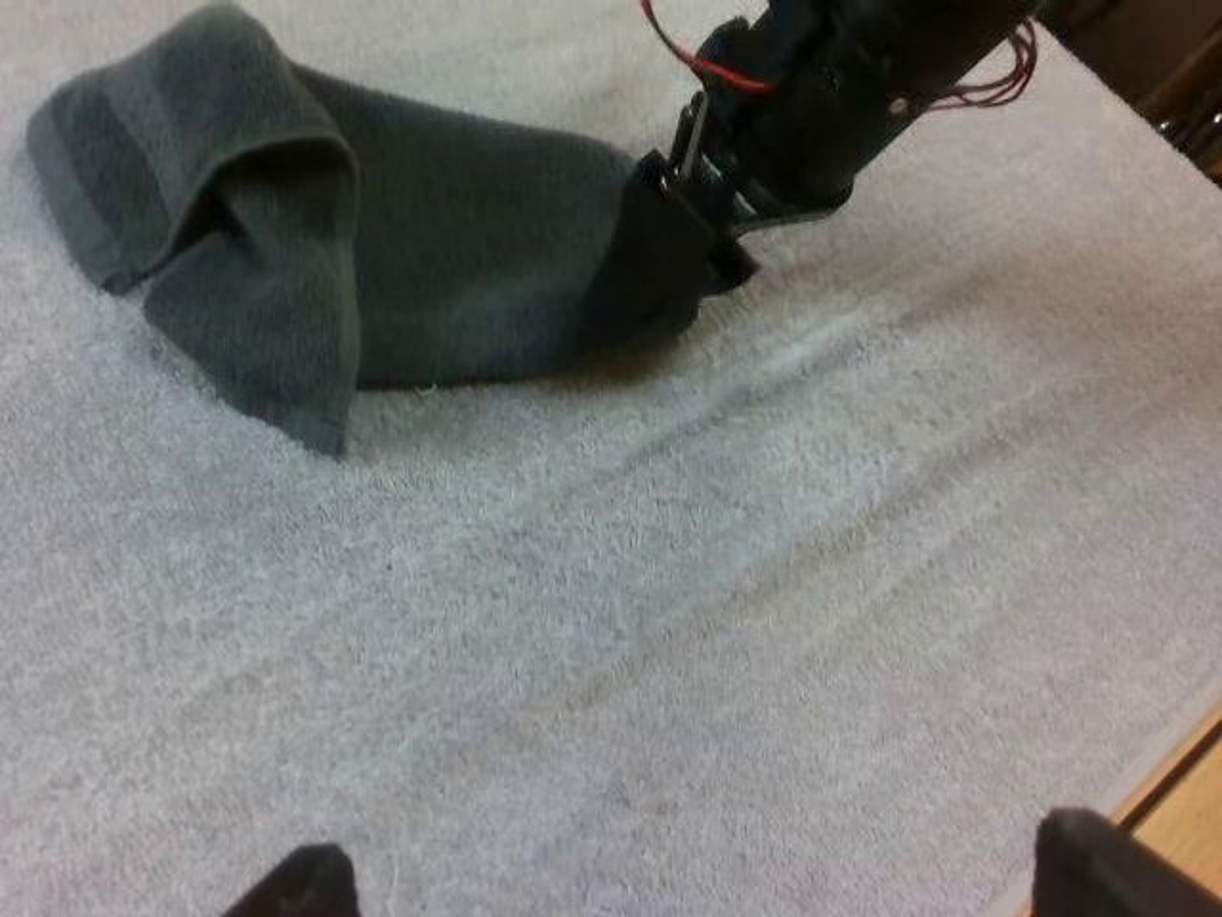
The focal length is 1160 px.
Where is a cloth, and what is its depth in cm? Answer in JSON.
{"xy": [757, 619], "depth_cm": 42.3}
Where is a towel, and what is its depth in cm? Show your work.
Location: (337, 237)
Endpoints: (30, 136), (602, 349)
Apparent size = √((602 - 30)² + (349 - 136)²) = 610 px
Physical size ≈ 22.5 cm
Depth = focal length × physical size / apparent size = 1160 × 22.5 / 610 = 42.8 cm
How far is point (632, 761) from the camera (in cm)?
38.5
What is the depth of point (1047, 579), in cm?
46.6
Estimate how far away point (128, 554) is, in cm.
37.6
